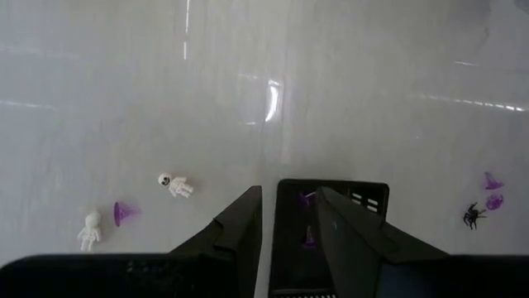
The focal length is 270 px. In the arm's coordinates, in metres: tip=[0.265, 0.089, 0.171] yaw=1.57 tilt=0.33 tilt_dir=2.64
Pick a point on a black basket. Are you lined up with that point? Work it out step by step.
Black basket: at (293, 240)
Spot straight below the gripper: (250, 159)
Gap right in the picture ≈ 0.047 m
Gap up in the picture ≈ -0.092 m
Picture right, in the arm's axes = (cos(yaw), sin(yaw)) = (cos(1.57), sin(1.57)) = (0.001, 1.000)
Picture up, in the arm's axes = (-sin(yaw), cos(yaw)) = (-1.000, 0.001)
Move = gap right × picture right + gap up × picture up = 0.047 × (0.001, 1.000) + (-0.092) × (-1.000, 0.001) = (0.092, 0.047) m
New position = tip + move = (0.265, 0.089) + (0.092, 0.047) = (0.357, 0.136) m
Length of the move = √(0.092² + 0.047²) = 0.103 m
Lined up (within 0.02 m)? 0.103 ≥ 0.02, so no
